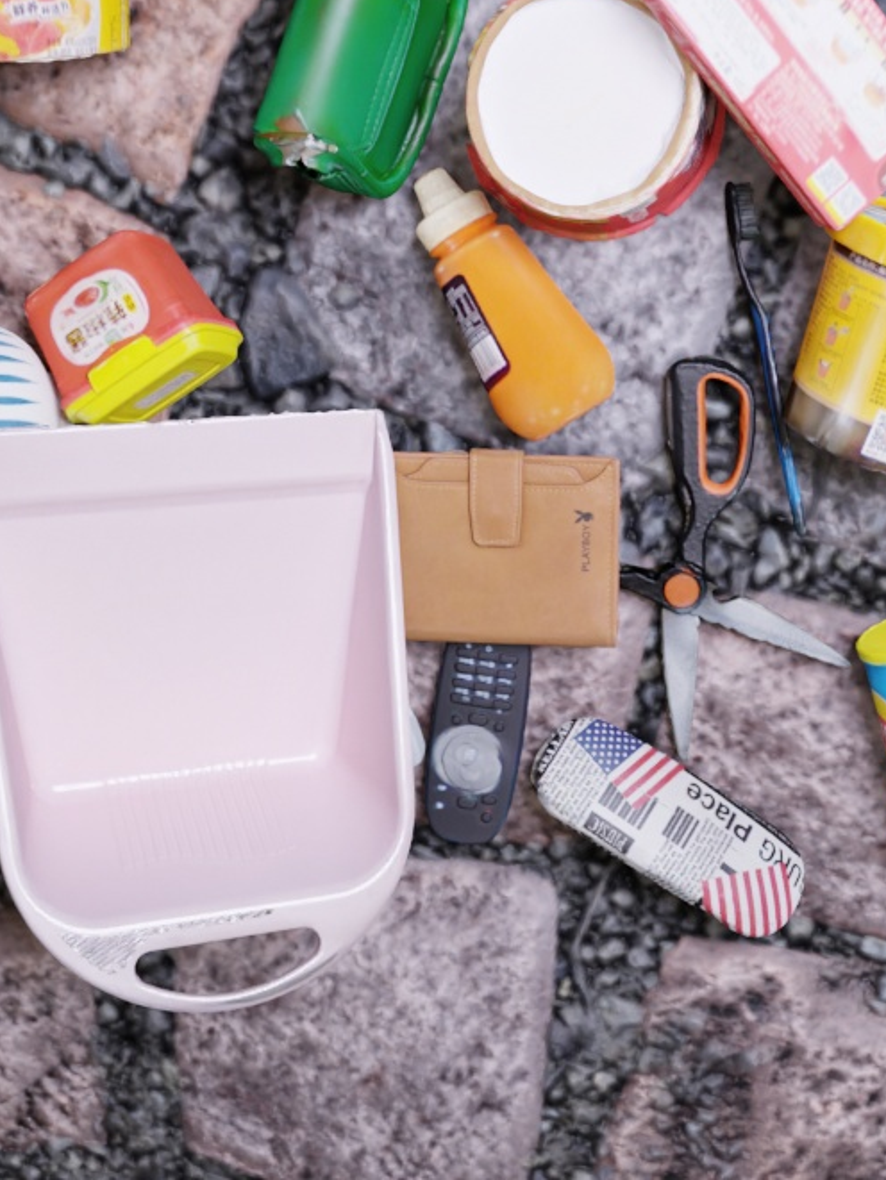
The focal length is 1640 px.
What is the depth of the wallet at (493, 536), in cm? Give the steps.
Opposite edges: (399, 546), (619, 546)
Physical size parallel to the image plane: about 11.8 cm
Size in the image = 619 - 399 = 220 px
Distance = focal length * physical size / size in the image = 1640 * 11.8 / 220 = 88.0 cm
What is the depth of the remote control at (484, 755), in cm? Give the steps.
Opposite edges: (487, 644), (461, 844)
Physical size parallel to the image plane: about 11.4 cm
Size in the image = sqrt((487 - 461)^2 + (844 - 644)^2) = 202 px
Distance = focal length * physical size / size in the image = 1640 * 11.4 / 202 = 92.6 cm
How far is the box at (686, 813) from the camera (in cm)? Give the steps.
Opposite edges: (545, 744), (798, 906)
Physical size parallel to the image plane: about 16.4 cm
Size in the image = sqrt((798 - 545)^2 + (906 - 744)^2) = 300 px
Distance = focal length * physical size / size in the image = 1640 * 16.4 / 300 = 89.7 cm
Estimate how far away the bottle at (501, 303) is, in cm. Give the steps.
Opposite edges: (417, 179), (577, 418)
Physical size parallel to the image plane: about 14.9 cm
Size in the image = sqrt((577 - 417)^2 + (418 - 179)^2) = 288 px
Distance = focal length * physical size / size in the image = 1640 * 14.9 / 288 = 84.8 cm
